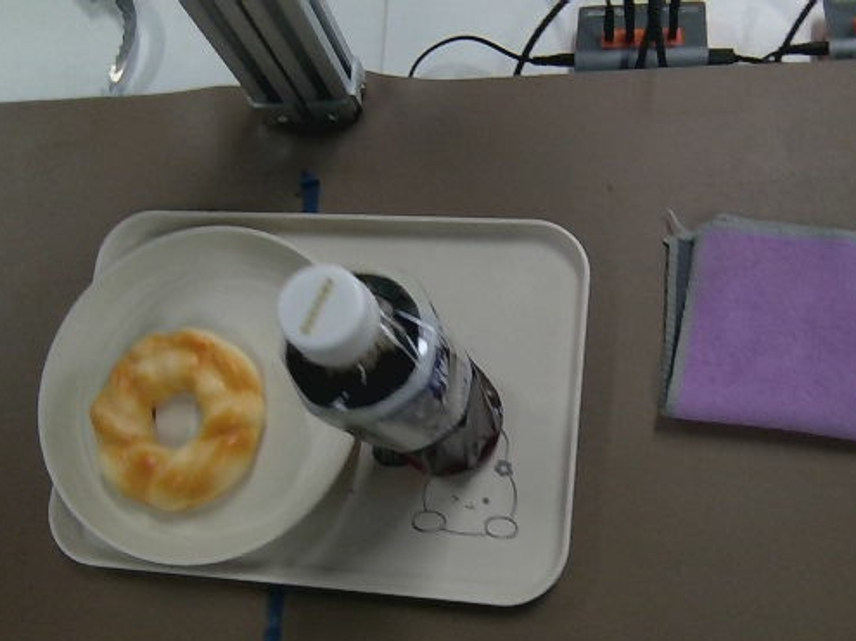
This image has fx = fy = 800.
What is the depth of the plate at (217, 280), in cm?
48.4
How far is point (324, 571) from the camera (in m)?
0.452
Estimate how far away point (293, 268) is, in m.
0.472
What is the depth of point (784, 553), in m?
0.422
